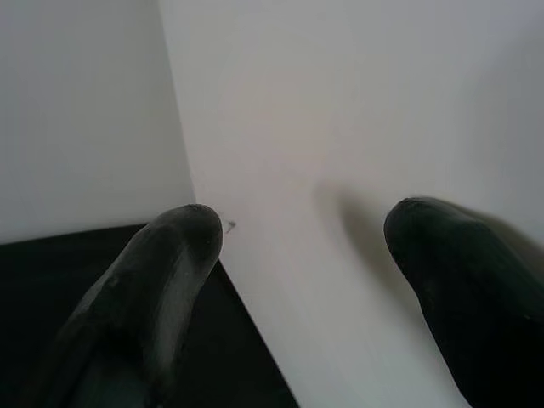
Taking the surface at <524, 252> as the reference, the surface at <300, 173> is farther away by 0.082 m.
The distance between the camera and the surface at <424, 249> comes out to 0.078 m.
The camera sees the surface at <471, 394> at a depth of 0.064 m.
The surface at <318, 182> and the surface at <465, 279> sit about 0.079 m from each other.
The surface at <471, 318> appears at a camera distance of 0.065 m.
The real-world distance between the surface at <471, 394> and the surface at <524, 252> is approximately 0.031 m.
